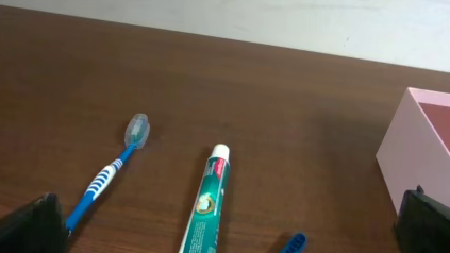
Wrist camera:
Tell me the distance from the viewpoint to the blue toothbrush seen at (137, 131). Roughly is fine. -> about 0.35 meters
